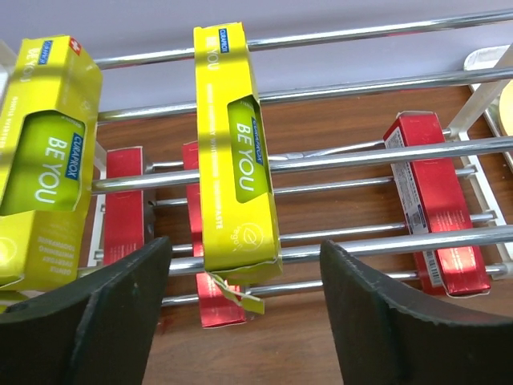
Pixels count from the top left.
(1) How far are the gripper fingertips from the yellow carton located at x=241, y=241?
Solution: roughly 0.7 centimetres
